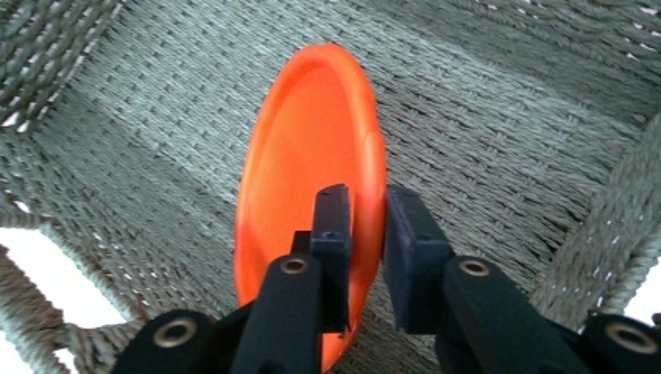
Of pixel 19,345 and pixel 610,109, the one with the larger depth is pixel 610,109.
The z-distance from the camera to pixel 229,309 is 0.219 m.
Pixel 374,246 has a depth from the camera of 0.090 m.
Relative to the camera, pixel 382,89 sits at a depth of 0.223 m.
